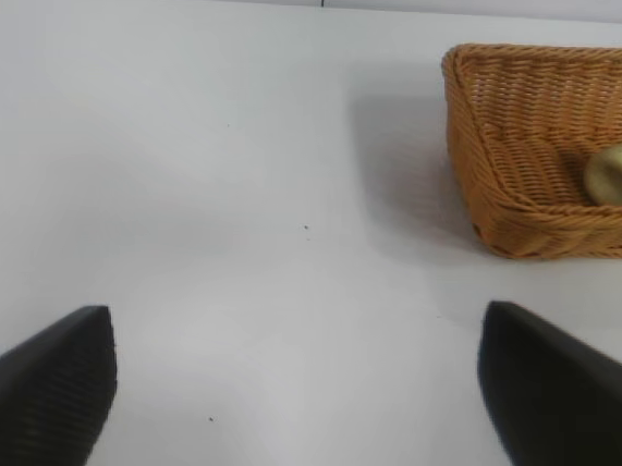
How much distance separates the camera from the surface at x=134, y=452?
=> ~0.332 m.
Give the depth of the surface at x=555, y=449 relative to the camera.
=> ~0.096 m.
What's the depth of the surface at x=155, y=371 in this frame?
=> ~0.363 m.
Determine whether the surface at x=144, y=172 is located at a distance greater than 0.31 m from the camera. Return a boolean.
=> True
